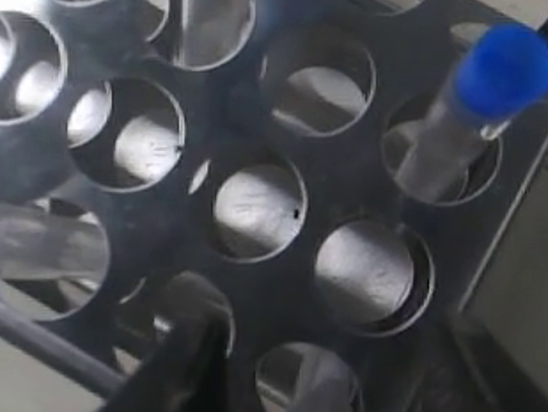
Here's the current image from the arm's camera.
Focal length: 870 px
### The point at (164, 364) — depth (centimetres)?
10.1cm

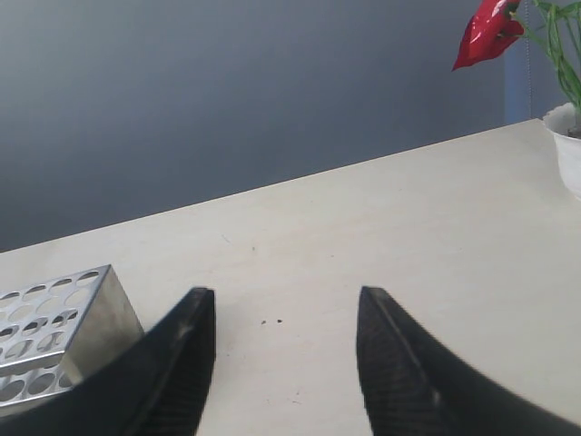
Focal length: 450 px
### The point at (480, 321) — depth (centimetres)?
36.8cm

